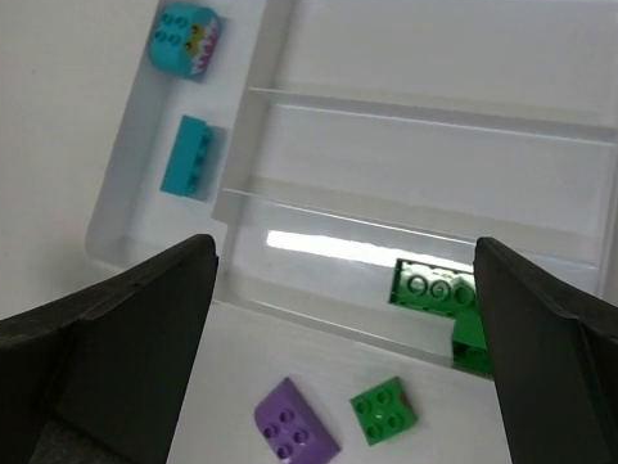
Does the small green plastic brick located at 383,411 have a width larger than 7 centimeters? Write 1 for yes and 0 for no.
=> 0
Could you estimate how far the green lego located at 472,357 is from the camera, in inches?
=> approximately 11.9 inches
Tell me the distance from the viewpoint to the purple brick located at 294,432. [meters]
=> approximately 0.334 meters
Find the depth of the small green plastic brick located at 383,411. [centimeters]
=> approximately 32.1 centimeters
